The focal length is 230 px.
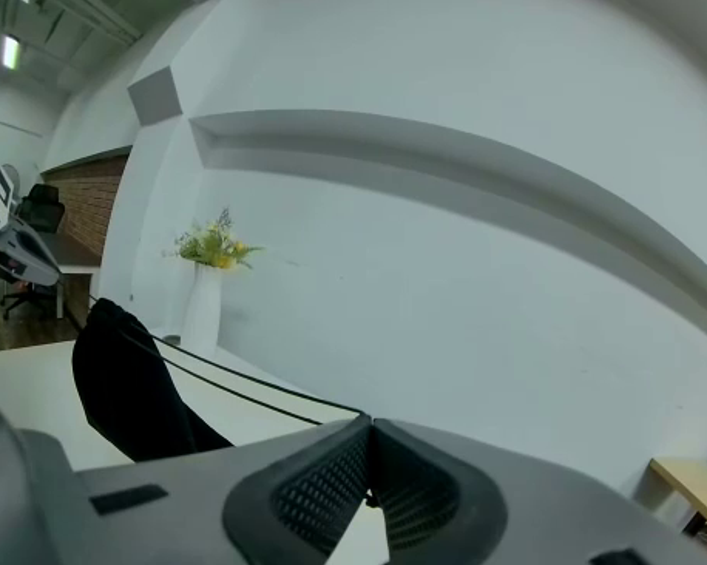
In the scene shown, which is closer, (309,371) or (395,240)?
(395,240)

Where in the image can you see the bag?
(133, 394)

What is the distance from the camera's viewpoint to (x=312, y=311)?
0.732 metres

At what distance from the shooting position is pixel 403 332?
0.651m

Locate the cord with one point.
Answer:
(255, 378)

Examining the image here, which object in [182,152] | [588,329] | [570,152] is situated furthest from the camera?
[182,152]

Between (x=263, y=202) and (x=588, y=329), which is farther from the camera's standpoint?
(x=263, y=202)

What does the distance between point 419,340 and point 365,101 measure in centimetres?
67.6

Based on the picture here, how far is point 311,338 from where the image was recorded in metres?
0.731

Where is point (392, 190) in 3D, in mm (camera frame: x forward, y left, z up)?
(670, -114, 276)

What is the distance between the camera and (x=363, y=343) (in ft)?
2.241

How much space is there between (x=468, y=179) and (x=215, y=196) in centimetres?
92.5

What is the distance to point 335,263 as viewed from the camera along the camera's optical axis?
0.713 m

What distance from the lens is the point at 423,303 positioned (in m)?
0.638

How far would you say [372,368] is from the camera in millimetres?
673

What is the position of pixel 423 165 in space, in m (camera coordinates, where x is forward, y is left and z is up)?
(0.646, -0.204, 0.354)

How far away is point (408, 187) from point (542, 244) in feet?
1.411

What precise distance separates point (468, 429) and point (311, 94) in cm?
110.7

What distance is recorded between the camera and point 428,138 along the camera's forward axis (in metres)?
0.553
